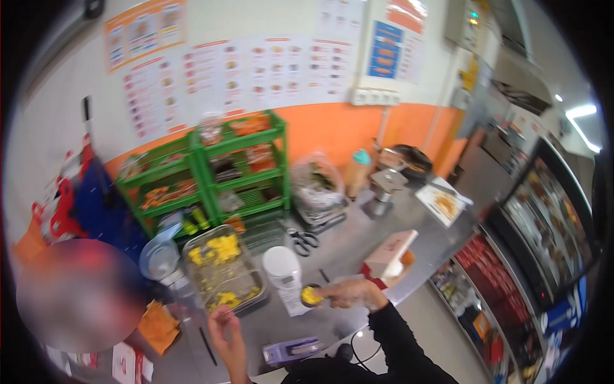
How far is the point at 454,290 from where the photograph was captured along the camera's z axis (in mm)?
1177

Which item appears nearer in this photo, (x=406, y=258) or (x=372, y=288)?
(x=372, y=288)

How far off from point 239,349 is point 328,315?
1.353 feet

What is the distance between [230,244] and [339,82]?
2.546 ft

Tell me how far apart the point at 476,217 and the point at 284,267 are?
4.211ft

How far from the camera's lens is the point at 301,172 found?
2.634ft

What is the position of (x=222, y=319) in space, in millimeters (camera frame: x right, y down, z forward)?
(-146, 208, 271)

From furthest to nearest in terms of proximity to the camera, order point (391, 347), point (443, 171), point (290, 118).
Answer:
point (443, 171) > point (290, 118) > point (391, 347)

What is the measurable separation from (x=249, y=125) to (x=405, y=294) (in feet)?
2.691

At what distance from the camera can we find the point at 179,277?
0.549 metres

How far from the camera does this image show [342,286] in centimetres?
38.9

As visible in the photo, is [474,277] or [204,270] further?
[474,277]

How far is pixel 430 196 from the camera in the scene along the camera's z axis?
35.73 inches

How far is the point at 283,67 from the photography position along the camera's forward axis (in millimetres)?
594

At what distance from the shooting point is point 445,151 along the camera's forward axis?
1.541 m

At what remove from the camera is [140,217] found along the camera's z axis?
0.500 metres

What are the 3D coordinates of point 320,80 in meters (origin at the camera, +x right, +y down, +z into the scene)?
(0.056, -0.483, 0.700)

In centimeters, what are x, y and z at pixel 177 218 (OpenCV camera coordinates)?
(-50.3, 7.5, 64.4)

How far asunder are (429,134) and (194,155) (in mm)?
1570

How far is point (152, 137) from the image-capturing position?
1.660 ft

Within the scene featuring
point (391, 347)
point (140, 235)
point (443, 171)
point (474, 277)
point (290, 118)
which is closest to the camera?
point (391, 347)

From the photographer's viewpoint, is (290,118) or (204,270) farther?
(290,118)

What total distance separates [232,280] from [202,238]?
0.615 feet
